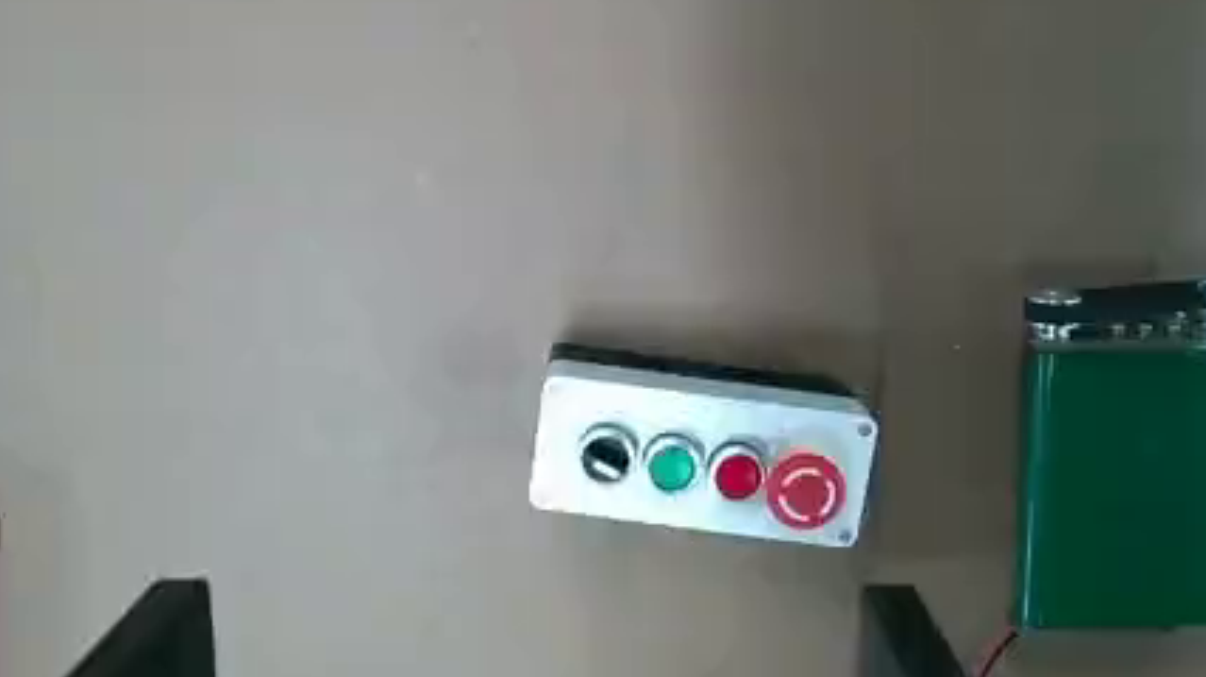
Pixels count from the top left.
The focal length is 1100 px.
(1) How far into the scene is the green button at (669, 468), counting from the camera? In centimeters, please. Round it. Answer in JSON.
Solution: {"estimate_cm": 55}
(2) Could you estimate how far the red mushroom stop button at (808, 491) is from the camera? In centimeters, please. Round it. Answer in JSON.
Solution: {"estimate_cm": 54}
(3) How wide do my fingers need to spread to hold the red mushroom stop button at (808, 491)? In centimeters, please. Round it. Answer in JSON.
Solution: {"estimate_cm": 4}
